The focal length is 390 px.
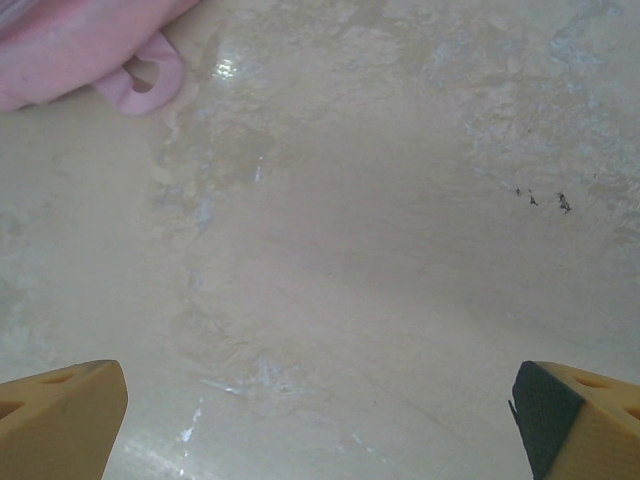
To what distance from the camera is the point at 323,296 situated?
230 mm

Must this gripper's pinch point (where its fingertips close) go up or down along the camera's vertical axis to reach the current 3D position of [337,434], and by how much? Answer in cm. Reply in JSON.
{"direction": "down", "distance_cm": 7.3}

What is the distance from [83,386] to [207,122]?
22.1 centimetres

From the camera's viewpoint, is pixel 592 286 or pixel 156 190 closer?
pixel 592 286

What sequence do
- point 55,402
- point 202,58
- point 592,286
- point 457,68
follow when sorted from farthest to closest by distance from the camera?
point 202,58 → point 457,68 → point 592,286 → point 55,402

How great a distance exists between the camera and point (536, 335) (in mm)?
208

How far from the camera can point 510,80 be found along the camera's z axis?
243 millimetres

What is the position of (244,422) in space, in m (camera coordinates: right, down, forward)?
(-0.041, 0.104, 0.221)

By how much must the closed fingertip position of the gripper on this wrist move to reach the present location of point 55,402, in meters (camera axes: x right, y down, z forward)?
(-0.049, -0.004, -0.022)

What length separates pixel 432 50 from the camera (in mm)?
256

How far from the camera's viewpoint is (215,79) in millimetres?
277

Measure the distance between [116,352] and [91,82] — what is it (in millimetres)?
190

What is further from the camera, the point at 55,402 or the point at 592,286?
the point at 592,286

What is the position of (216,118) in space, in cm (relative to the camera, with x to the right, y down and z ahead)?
(-6.9, -8.2, 26.9)

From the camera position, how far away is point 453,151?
0.781ft

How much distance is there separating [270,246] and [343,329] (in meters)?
0.07

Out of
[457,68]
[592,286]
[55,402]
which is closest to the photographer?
[55,402]

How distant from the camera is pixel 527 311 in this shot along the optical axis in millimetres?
211

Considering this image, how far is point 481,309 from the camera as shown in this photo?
215mm

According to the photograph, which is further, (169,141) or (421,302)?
(169,141)

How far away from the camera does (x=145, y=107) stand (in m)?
0.28

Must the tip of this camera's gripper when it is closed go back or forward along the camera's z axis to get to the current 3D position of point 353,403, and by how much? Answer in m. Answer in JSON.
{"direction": "forward", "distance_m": 0.121}

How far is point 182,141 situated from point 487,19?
0.715ft

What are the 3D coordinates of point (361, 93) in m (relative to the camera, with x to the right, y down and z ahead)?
(0.029, -0.094, 0.257)

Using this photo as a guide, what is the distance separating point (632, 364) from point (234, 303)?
8.46 inches

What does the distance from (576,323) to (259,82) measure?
0.795 ft

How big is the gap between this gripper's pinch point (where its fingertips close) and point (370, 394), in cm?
13.4
